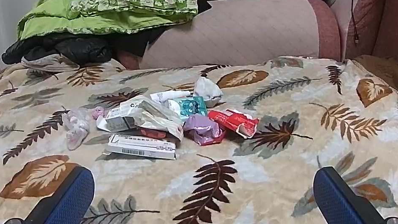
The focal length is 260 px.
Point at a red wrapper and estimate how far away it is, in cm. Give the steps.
Position in the image: (233, 121)
Edge pixels: (209, 111), (256, 130)
Span in pixels = sqrt((256 - 209)**2 + (130 - 111)**2) = 51 px
Real span ~ 9.1 cm
Distance = focal length * real span / span in pixels = 260 * 9.1 / 51 = 46.4 cm
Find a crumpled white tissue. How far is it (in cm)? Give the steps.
Position in the image: (207, 89)
Edge pixels: (196, 82), (218, 102)
Span in pixels = sqrt((218 - 196)**2 + (102 - 82)**2) = 30 px
Real span ~ 6.5 cm
Distance = focal length * real span / span in pixels = 260 * 6.5 / 30 = 56.3 cm
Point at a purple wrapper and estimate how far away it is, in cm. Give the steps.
Position in the image: (201, 130)
Edge pixels: (186, 120), (220, 142)
Span in pixels = sqrt((220 - 186)**2 + (142 - 120)**2) = 40 px
Real span ~ 7.3 cm
Distance = focal length * real span / span in pixels = 260 * 7.3 / 40 = 47.5 cm
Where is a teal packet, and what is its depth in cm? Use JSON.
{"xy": [190, 106], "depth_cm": 51.7}
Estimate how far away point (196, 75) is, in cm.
74.5
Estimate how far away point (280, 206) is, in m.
0.30
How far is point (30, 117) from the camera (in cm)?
53.1
